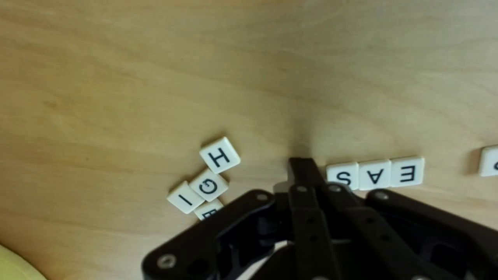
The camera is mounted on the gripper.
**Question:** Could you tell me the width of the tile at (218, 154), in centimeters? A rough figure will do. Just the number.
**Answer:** 2

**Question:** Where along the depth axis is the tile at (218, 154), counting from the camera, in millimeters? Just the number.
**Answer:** 167

